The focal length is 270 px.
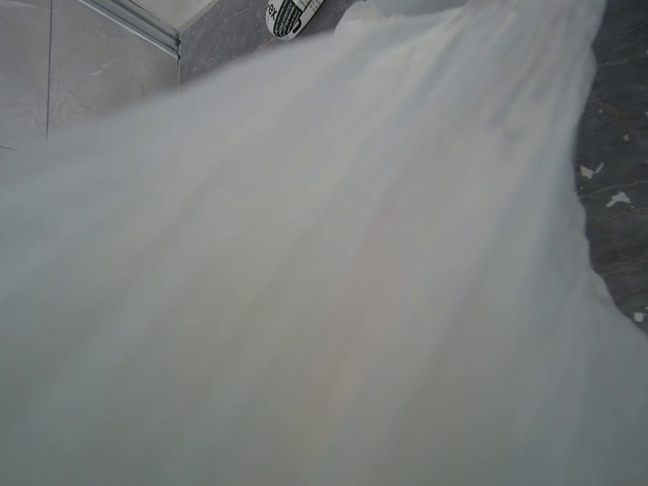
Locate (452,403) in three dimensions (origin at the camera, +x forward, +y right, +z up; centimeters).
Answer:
(18.7, 8.7, -10.3)

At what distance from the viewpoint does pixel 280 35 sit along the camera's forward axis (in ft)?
1.08

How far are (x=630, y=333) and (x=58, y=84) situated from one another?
0.75 meters

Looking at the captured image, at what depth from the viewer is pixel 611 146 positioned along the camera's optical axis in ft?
0.62

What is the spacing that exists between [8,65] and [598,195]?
2.387 ft

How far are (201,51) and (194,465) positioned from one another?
22.30 inches

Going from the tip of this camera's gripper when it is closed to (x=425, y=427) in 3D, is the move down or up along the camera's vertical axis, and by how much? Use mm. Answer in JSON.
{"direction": "down", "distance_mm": 65}

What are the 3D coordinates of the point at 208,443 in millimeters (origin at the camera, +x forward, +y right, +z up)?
(194, -83, -134)

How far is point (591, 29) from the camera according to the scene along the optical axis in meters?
0.20

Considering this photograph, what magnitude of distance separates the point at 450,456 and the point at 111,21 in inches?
29.45

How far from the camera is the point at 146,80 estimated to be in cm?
54.6

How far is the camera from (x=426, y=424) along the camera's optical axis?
0.606 ft

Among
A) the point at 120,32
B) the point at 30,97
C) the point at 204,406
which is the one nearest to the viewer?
the point at 204,406

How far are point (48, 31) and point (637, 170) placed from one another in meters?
0.75

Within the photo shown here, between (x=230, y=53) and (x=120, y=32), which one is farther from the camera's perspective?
(x=120, y=32)

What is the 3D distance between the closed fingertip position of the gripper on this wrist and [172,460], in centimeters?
4.6

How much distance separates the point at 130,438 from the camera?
18.8 centimetres

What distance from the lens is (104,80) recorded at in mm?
491

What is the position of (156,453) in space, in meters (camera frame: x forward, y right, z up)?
(0.066, -0.041, -0.049)

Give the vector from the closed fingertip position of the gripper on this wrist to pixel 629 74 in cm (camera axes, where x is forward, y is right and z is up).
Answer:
(9.0, 20.4, 15.5)

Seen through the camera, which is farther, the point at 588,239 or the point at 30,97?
the point at 30,97

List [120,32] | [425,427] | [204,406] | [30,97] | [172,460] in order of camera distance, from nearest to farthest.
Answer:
[172,460], [425,427], [204,406], [30,97], [120,32]

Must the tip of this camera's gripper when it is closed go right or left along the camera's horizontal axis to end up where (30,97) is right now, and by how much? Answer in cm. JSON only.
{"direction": "left", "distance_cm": 45.8}

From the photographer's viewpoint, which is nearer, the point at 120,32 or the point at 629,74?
the point at 629,74

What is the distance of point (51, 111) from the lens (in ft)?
1.43

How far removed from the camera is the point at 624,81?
0.613 ft

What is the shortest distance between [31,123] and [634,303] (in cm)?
73.4
